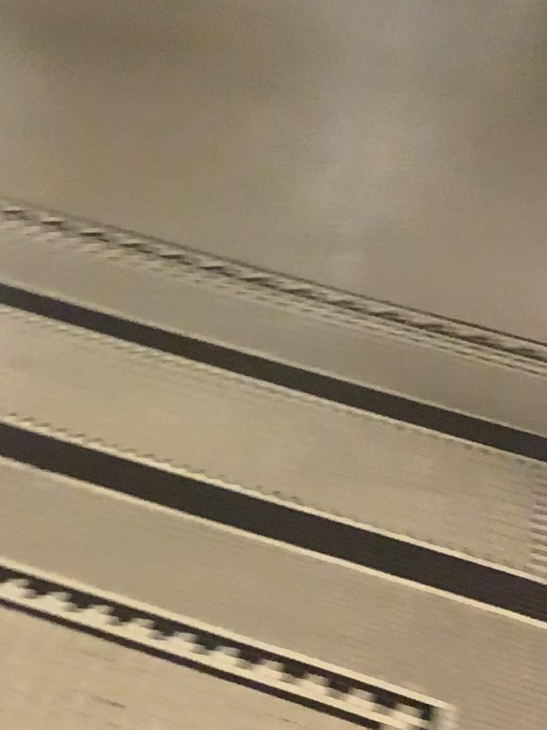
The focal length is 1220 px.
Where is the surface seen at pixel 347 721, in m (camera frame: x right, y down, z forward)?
(0.12, 0.58, 1.99)

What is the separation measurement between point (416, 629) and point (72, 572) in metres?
0.63

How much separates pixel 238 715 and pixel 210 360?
117 cm

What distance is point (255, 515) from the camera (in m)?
2.44

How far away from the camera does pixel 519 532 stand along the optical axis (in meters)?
2.58

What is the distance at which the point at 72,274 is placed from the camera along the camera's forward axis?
3.25 m

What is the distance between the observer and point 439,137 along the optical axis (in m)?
4.92

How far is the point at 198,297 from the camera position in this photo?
3.27m

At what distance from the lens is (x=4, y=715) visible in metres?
1.85

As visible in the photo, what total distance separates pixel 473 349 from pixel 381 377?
1.20ft

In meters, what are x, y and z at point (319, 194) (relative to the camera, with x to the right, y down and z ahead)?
(0.15, -0.57, 4.11)

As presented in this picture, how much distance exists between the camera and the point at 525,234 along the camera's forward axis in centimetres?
418

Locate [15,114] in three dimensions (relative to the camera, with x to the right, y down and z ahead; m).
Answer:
(-0.90, -0.88, 4.24)

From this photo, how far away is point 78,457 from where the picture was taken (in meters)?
2.49

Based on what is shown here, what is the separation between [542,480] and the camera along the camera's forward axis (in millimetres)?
2788
